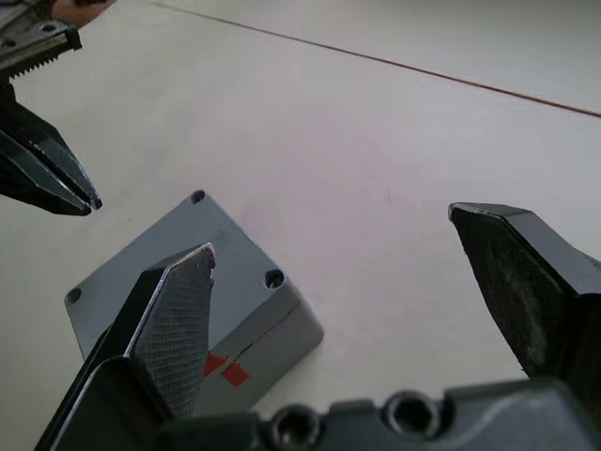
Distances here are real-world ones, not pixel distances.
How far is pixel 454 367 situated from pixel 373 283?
0.056m

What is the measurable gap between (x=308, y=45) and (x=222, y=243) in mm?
264

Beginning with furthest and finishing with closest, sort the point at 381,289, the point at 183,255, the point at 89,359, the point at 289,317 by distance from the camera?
the point at 381,289
the point at 289,317
the point at 183,255
the point at 89,359

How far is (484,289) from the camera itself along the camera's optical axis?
8.7 centimetres

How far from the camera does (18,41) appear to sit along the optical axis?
0.146 meters

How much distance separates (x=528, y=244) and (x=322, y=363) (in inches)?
5.28

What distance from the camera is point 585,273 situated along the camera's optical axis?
0.203ft

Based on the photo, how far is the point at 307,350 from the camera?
0.184 metres

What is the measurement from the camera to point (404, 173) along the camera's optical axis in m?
0.231

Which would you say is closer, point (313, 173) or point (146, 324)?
point (146, 324)

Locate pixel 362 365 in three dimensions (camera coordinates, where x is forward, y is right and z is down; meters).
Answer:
(0.177, 0.030, 0.069)

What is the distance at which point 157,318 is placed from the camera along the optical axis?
0.069 meters

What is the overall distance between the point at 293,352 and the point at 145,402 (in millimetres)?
117

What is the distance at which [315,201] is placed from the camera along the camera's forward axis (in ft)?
0.781

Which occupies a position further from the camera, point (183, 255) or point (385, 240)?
point (385, 240)

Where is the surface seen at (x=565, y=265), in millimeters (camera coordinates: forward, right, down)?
(64, 47, 8)

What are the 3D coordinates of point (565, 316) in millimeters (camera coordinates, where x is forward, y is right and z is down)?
(61, 44, 16)

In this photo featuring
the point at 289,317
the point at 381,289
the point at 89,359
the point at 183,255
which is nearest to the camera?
the point at 89,359

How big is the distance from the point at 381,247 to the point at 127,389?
16.5 cm

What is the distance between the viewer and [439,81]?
0.270m

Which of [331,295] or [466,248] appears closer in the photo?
[466,248]

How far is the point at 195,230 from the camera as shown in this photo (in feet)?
0.526

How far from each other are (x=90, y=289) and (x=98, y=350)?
4.39 inches
